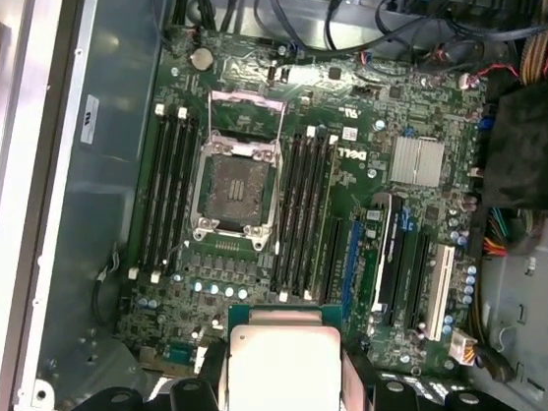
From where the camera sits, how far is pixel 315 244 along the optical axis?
1.186ft

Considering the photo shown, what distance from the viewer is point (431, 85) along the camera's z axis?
1.196ft

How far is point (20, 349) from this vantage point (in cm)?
20.6

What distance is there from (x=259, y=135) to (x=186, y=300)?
0.167m

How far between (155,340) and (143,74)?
0.789 feet

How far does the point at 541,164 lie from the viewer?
0.276 meters

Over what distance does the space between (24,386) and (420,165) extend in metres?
0.336

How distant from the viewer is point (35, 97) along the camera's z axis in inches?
14.70

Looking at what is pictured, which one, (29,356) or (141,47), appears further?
(141,47)

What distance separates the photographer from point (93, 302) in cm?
29.7

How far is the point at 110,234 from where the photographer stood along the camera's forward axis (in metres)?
0.324

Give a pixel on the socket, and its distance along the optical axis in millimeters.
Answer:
[234, 188], 358 millimeters

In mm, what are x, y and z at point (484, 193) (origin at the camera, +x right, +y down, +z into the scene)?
(181, -11, 339)

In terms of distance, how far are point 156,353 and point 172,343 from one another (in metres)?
0.016

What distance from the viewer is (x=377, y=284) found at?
29.5cm

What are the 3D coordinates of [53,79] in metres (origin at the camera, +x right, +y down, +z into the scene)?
(-0.119, -0.068, 0.204)

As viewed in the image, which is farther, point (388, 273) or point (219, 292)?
point (219, 292)

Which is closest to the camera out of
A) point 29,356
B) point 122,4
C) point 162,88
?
point 29,356

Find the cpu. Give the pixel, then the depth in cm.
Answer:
[284, 372], 14.9 cm
